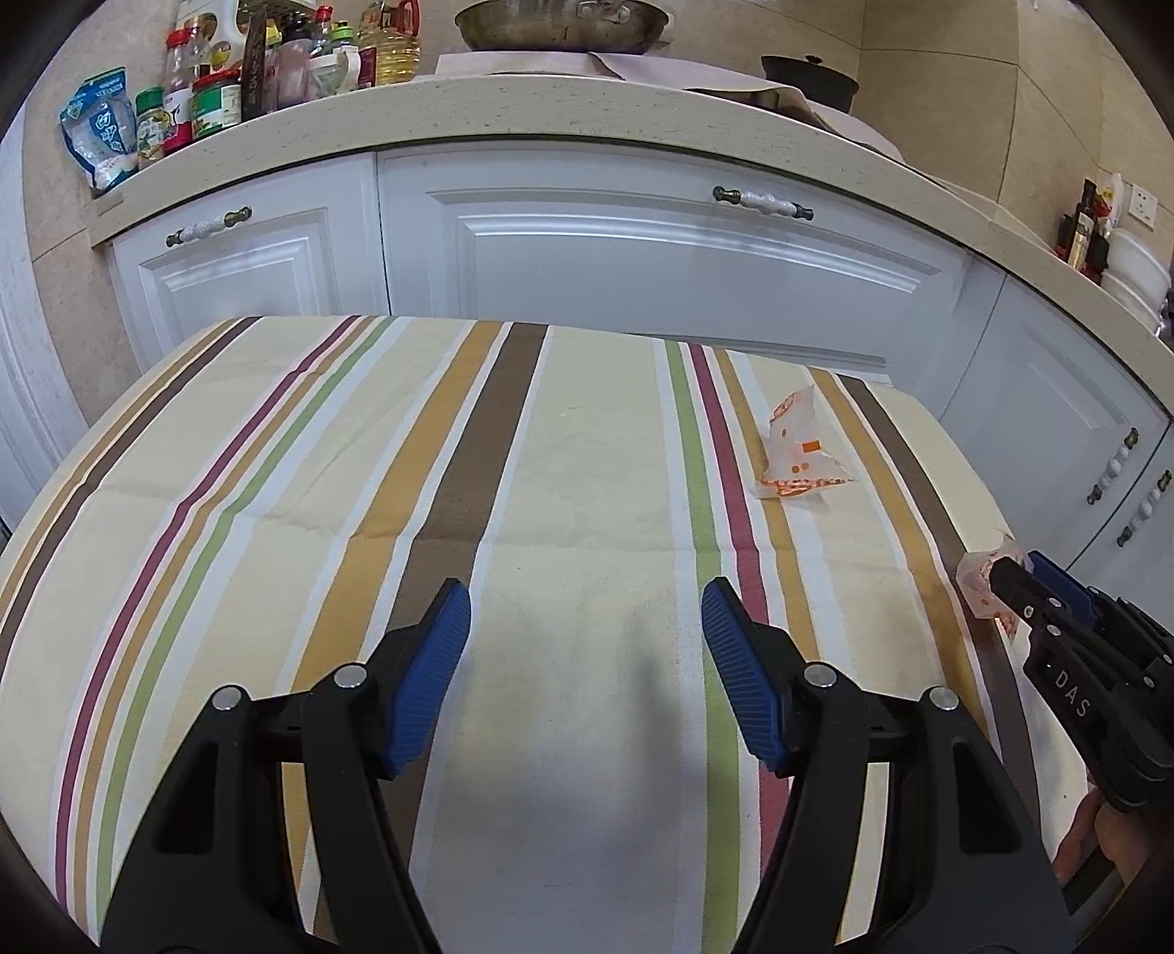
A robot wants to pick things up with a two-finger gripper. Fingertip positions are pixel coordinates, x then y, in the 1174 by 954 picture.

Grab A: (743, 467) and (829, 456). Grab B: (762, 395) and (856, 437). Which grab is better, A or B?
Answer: A

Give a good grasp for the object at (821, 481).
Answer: [[755, 409], [847, 513]]

